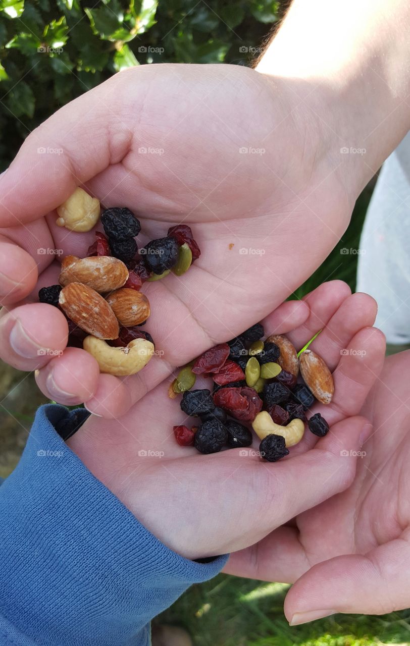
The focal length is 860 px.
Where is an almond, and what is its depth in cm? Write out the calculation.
Location: (94, 272)
Opposite edges: (61, 269), (128, 275)
Size in the image = √((128 - 61)² + (275 - 269)²) = 67 px
Real size ≈ 2.3 cm
Depth = focal length · real size / size in the image = 860 · 2.3 / 67 = 29.5 cm
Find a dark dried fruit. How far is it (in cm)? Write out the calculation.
Location: (239, 402)
Opposite edges: (213, 394), (261, 409)
Size in the image = √((261 - 213)² + (409 - 394)²) = 50 px
Real size ≈ 1.8 cm
Depth = focal length · real size / size in the image = 860 · 1.8 / 50 = 31.0 cm
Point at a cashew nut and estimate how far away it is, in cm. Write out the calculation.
Location: (119, 355)
Opposite edges: (84, 348), (150, 358)
Size in the image = √((150 - 84)² + (358 - 348)²) = 67 px
Real size ≈ 2.2 cm
Depth = focal length · real size / size in the image = 860 · 2.2 / 67 = 28.2 cm
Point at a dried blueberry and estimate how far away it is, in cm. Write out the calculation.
Location: (120, 223)
Opposite edges: (101, 214), (139, 232)
Size in the image = √((139 - 101)² + (232 - 214)²) = 42 px
Real size ≈ 1.4 cm
Depth = focal length · real size / size in the image = 860 · 1.4 / 42 = 28.7 cm
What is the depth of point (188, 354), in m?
0.318
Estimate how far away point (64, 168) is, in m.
0.275
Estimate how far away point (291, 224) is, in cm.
32.1
